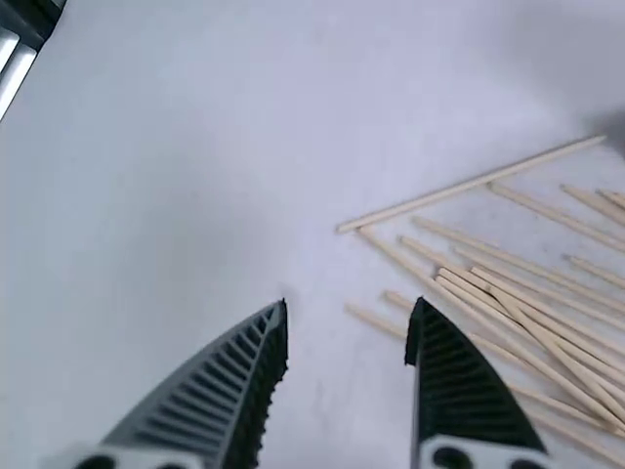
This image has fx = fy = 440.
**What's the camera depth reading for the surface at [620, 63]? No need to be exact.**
approximately 31cm

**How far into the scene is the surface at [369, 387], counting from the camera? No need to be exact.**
approximately 28cm

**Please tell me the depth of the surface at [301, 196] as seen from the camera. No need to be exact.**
approximately 33cm

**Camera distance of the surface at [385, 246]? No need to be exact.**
approximately 30cm

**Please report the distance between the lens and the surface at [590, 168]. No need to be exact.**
approximately 29cm

